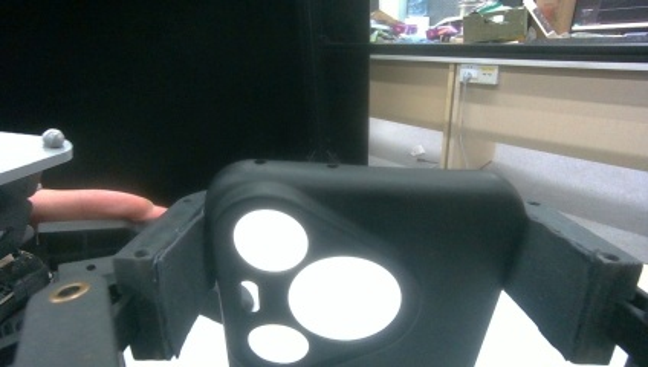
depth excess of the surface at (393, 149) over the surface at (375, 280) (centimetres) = 233
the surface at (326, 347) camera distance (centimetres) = 9
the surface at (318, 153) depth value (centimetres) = 162
